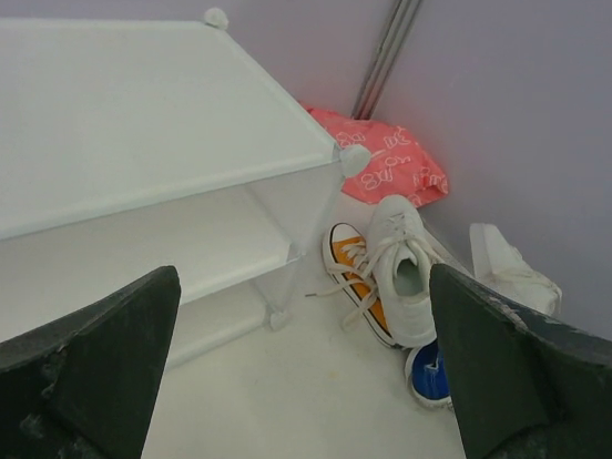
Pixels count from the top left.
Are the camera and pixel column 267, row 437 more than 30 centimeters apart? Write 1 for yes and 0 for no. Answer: 1
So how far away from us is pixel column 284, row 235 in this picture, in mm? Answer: 571 millimeters.
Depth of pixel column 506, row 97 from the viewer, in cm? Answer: 79.6 centimeters.
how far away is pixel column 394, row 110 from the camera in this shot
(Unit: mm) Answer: 1003 millimeters.
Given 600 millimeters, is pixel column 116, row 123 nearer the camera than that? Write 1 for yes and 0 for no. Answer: 1
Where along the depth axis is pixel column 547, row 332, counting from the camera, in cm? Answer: 8.3 centimeters.
